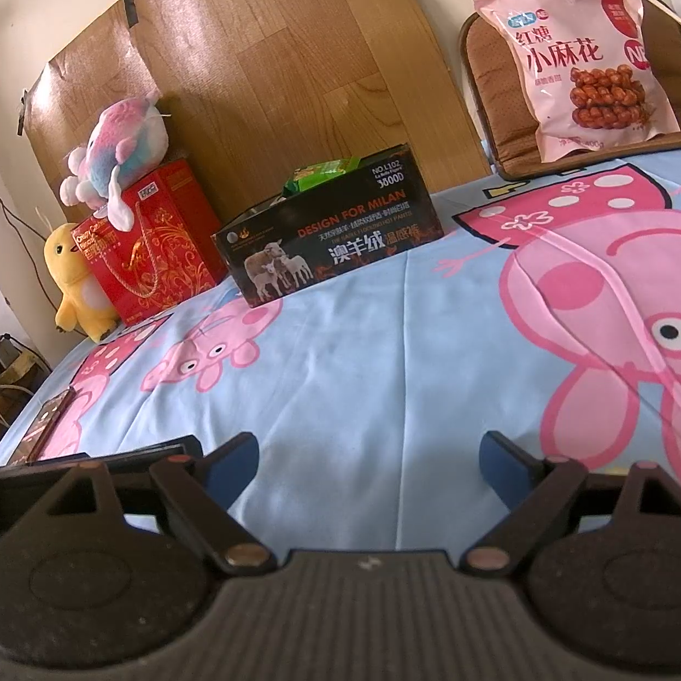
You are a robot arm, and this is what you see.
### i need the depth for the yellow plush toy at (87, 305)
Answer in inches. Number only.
22.5

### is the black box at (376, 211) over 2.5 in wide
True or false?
True

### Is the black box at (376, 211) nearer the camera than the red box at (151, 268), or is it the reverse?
black box

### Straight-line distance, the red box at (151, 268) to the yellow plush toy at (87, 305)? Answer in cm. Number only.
16.6

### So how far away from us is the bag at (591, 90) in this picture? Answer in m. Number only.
0.350

